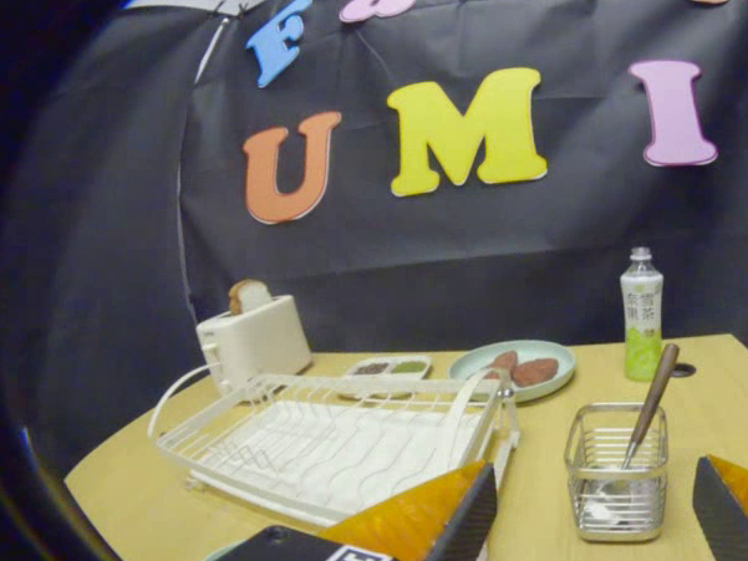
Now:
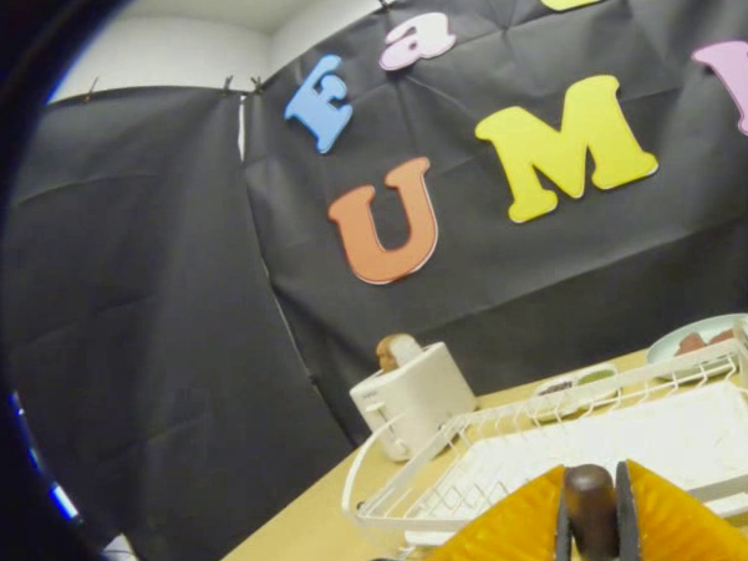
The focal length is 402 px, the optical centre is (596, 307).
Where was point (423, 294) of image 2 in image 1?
[298, 242]
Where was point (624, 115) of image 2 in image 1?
[532, 113]
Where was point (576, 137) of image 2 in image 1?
[477, 125]
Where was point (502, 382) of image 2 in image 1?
[344, 345]
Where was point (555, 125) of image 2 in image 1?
[462, 108]
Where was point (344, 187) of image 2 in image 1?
[264, 123]
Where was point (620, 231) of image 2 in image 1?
[486, 229]
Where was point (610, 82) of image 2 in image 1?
[532, 77]
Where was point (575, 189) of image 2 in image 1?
[458, 176]
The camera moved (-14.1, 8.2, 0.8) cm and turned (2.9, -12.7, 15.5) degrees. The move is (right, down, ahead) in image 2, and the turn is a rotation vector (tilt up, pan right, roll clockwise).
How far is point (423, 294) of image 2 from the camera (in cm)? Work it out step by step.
Match in image 1: (298, 242)
Lens distortion: too large to triangulate
Depth ≈ 87.7 cm
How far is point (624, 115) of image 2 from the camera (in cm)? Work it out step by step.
Match in image 1: (532, 113)
Lens distortion: too large to triangulate
Depth ≈ 79.3 cm
